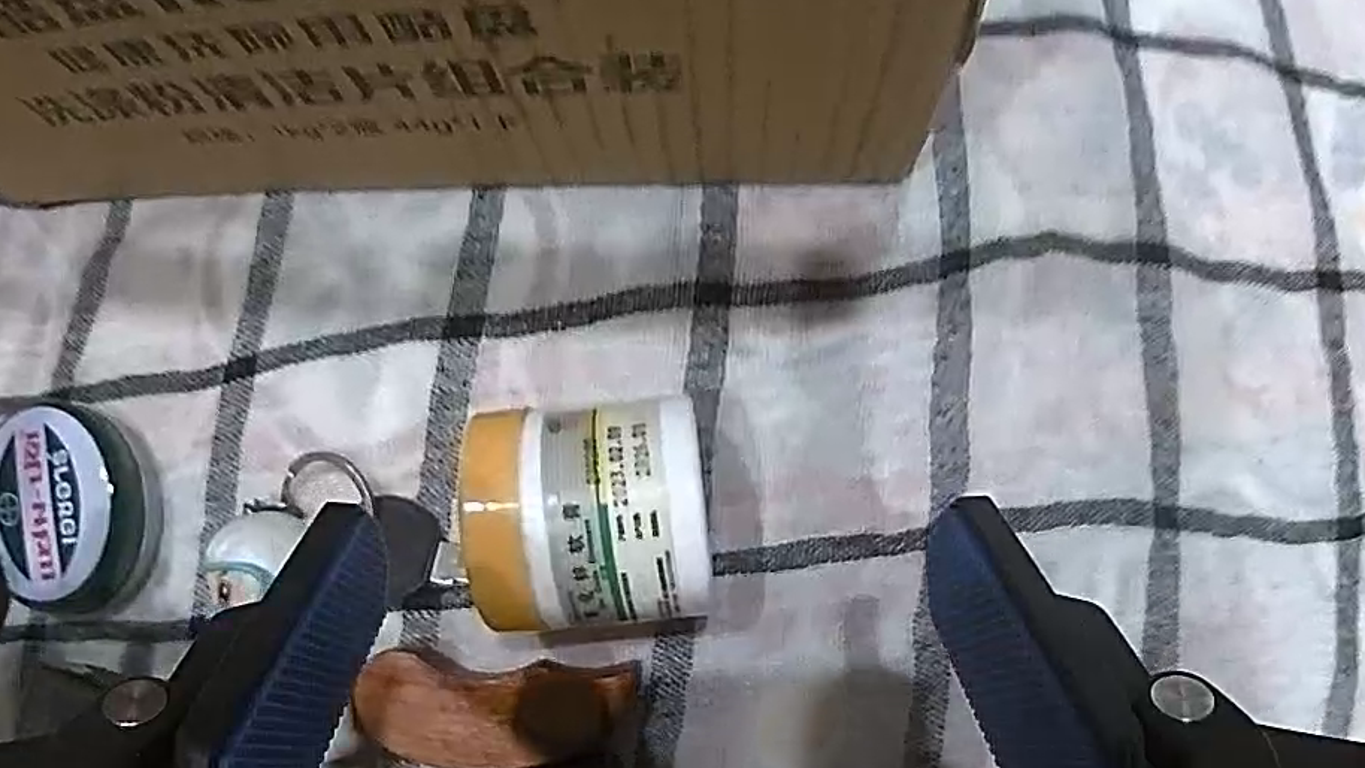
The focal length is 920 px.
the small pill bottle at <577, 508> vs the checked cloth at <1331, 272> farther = the checked cloth
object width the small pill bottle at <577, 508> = 0.039 meters
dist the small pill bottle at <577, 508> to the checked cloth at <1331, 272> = 0.181 meters
